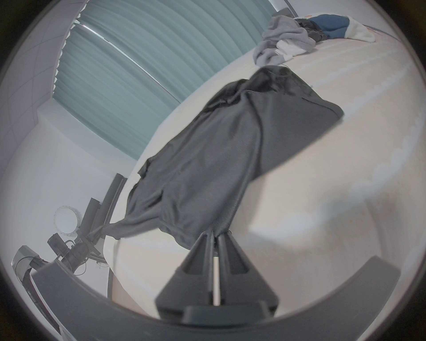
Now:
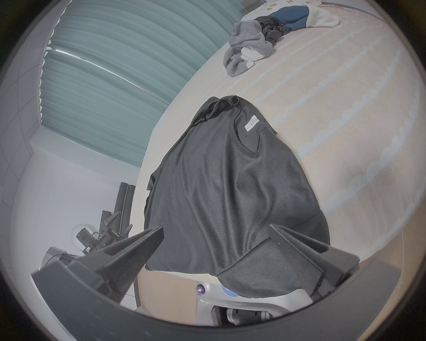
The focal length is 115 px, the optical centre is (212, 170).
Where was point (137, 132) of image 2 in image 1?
[143, 126]
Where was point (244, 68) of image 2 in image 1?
[281, 60]
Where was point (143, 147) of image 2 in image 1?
[146, 142]
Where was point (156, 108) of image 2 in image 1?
[167, 104]
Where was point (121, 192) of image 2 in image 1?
[114, 184]
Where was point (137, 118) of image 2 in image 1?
[146, 110]
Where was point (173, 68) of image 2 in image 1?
[193, 66]
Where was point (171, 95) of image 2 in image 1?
[185, 94]
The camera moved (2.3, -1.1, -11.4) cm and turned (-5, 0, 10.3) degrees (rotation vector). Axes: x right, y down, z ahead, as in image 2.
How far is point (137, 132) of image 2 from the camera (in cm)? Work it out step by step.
Match in image 1: (143, 126)
Lens distortion: too large to triangulate
Estimated depth: about 168.3 cm
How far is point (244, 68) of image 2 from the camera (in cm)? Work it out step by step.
Match in image 1: (281, 60)
Lens distortion: too large to triangulate
Estimated depth: about 28.6 cm
